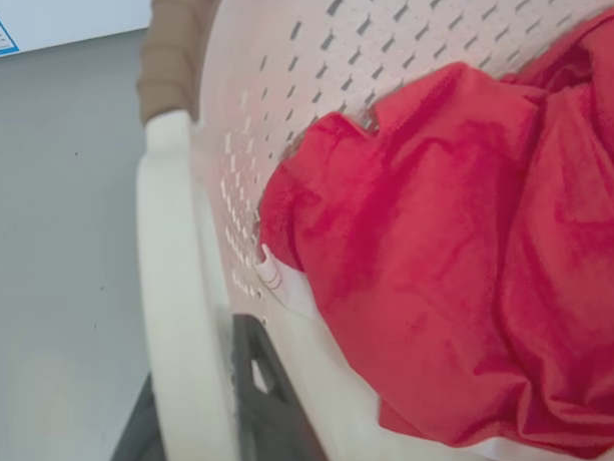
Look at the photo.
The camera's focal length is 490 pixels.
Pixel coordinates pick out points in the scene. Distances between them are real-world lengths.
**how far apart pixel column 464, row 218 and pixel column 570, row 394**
7.5cm

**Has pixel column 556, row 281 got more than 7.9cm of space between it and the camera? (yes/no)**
Yes

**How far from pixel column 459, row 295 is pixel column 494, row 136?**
6.0cm

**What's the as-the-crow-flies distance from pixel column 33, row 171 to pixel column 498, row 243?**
19.7cm

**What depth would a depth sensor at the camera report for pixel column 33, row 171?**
20.9cm

